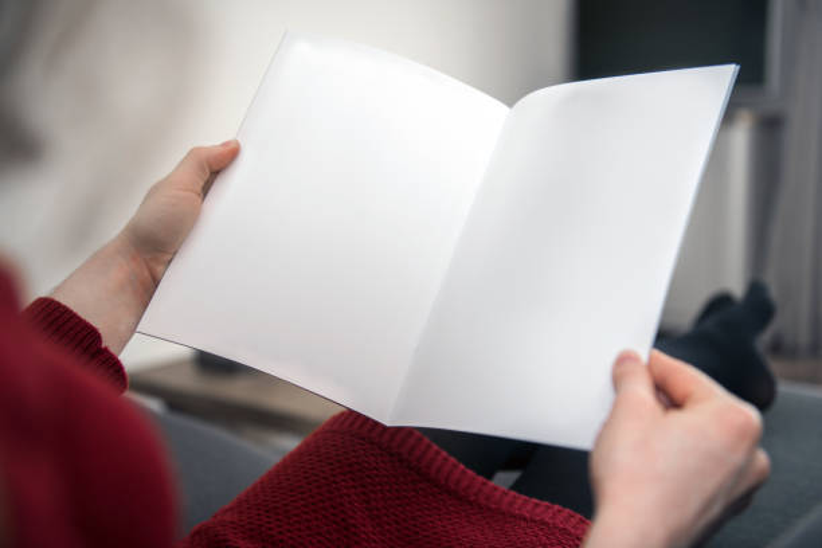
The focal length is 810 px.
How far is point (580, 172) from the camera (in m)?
0.553
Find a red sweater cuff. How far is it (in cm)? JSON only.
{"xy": [77, 339], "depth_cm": 59.0}
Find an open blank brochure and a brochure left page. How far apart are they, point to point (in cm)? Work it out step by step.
Open blank brochure: at (445, 239), depth ≈ 60.7 cm
Brochure left page: at (332, 222), depth ≈ 61.6 cm
Gap in the image plane ≈ 8.7 cm
Depth gap = 61.6 - 60.7 = 0.9 cm
Straight-line distance = √(gap in the image plane² + depth gap²) = √(8.7² + 0.9²) = 8.7 cm
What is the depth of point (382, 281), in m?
0.595
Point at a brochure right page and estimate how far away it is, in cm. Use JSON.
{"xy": [564, 257], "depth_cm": 53.3}
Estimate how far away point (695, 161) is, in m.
0.522
